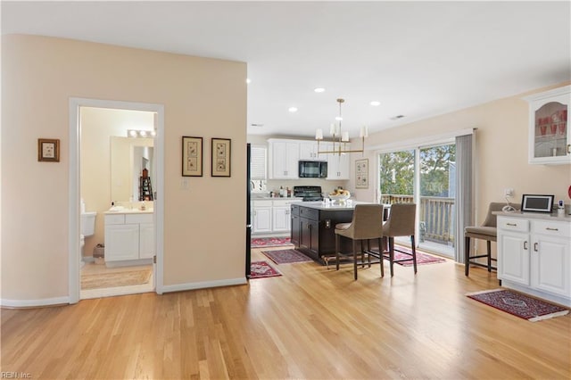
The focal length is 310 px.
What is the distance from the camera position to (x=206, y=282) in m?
3.46

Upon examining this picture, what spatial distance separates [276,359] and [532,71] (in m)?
4.03

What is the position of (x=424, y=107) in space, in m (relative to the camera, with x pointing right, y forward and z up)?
(2.24, 5.02, 1.33)

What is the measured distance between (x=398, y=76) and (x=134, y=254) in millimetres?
4244

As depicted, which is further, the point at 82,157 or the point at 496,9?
the point at 82,157

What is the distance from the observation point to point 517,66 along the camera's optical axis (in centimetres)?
337

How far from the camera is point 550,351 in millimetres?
2221

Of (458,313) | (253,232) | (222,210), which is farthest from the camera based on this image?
(253,232)

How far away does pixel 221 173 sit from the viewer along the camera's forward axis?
3.50 m

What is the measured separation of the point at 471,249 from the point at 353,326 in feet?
10.2

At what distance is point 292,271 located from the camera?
14.0 feet

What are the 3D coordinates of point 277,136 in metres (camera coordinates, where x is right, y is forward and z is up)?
(-0.21, 7.76, 1.35)

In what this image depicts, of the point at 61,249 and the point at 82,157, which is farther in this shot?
the point at 82,157

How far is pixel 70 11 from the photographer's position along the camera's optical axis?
8.07ft

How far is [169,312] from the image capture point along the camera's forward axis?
2826mm

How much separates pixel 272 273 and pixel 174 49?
2.89m

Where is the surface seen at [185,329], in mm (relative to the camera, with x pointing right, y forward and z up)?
(-806, 2492, -1121)

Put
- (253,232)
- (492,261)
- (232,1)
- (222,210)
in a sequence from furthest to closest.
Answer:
(253,232) → (492,261) → (222,210) → (232,1)

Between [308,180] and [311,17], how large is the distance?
5680 mm

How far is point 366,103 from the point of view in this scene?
485 cm

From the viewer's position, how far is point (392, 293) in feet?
11.1

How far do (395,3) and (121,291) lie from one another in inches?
147

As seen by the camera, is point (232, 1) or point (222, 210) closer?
point (232, 1)
